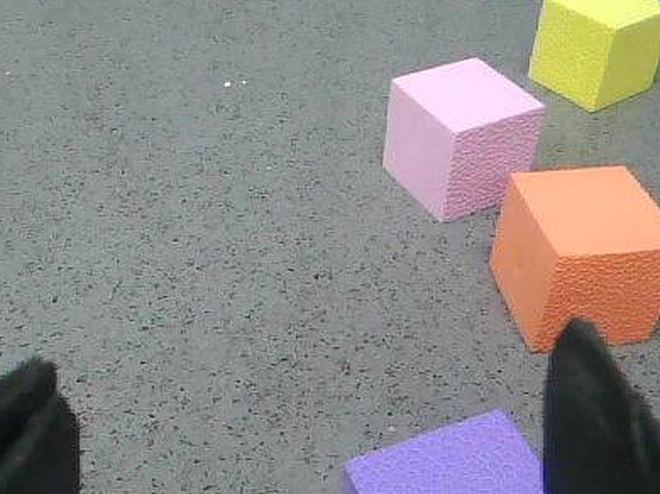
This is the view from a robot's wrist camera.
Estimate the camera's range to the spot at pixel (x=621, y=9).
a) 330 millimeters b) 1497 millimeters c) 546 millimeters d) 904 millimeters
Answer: c
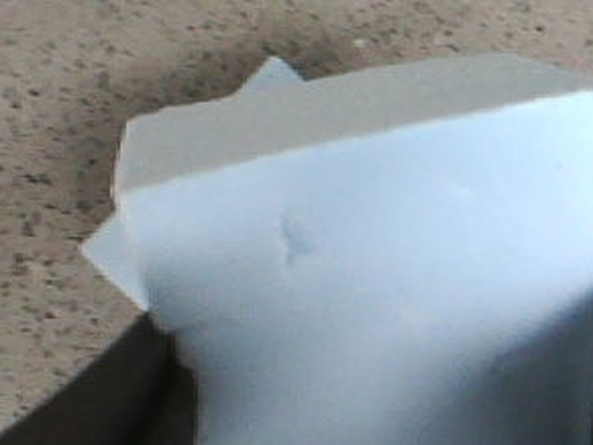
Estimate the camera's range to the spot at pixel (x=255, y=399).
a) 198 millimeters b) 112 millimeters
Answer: b
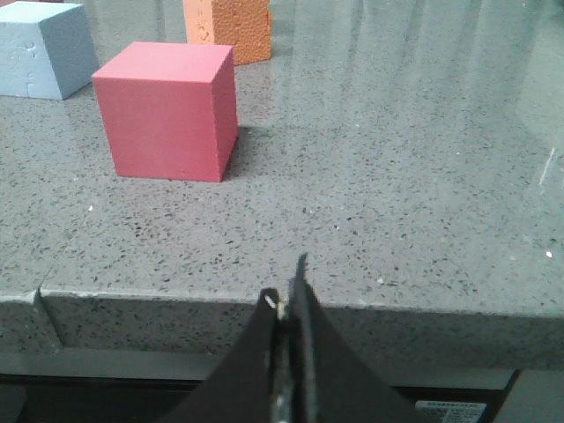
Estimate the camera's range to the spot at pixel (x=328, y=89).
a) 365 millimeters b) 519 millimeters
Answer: a
